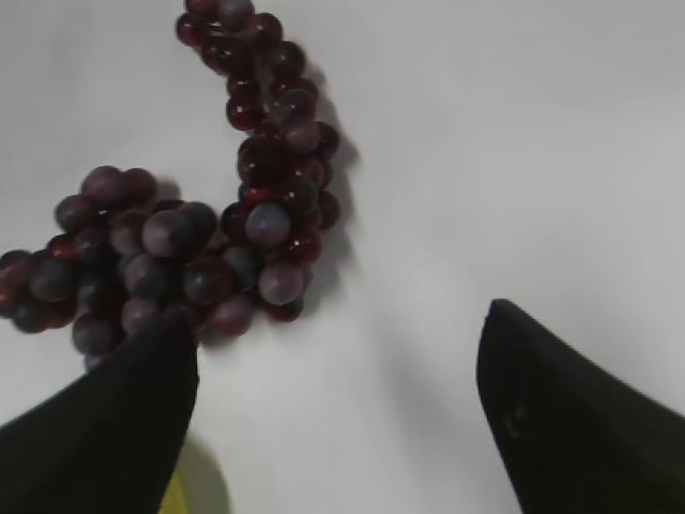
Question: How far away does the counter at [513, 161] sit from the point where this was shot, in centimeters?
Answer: 26.4 cm.

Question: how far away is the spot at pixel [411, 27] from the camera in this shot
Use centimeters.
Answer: 28.1 cm.

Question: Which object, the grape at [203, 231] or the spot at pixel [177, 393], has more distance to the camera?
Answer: The grape at [203, 231].

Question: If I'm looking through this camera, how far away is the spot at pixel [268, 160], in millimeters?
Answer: 223 mm.

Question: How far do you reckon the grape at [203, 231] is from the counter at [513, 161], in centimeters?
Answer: 15.4 cm.

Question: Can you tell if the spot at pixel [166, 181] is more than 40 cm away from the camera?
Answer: No.

